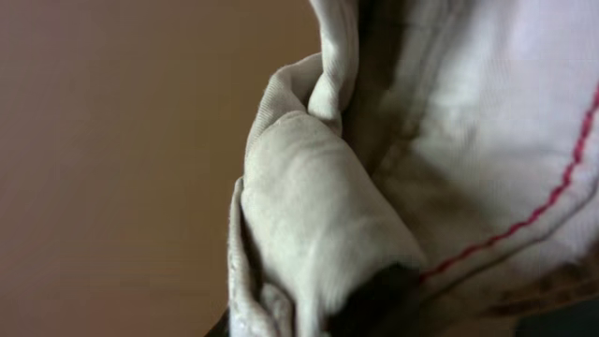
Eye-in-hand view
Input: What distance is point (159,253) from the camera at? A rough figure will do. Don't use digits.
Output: Thirty centimetres
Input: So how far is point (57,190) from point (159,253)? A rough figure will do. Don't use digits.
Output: Eleven centimetres
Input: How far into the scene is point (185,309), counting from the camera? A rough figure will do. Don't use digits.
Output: Thirty-three centimetres
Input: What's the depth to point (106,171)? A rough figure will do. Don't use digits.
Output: Twenty-eight centimetres
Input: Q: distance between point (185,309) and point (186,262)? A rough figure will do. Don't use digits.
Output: Six centimetres
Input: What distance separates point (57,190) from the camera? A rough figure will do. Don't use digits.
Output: Twenty-eight centimetres
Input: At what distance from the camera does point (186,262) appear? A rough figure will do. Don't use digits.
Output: Thirty-one centimetres
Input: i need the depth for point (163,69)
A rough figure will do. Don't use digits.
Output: Twenty-eight centimetres
